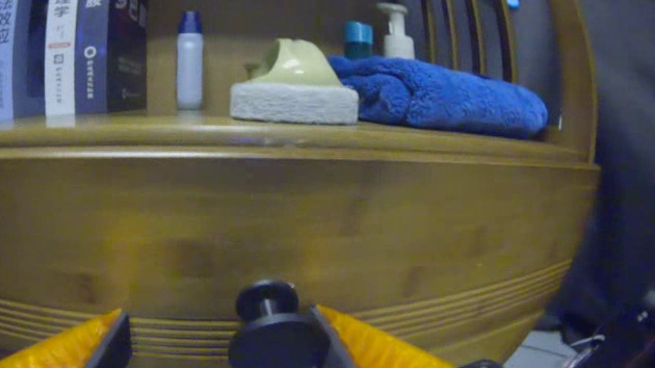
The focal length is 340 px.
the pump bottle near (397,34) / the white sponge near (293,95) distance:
0.340 meters
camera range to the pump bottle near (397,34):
0.425 meters
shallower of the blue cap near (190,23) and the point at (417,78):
The point at (417,78)
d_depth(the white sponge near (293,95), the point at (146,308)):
0.041 meters
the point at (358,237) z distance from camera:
0.150 meters
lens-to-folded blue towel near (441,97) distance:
0.212 meters
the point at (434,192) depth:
0.159 meters
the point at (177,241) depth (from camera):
0.124 meters
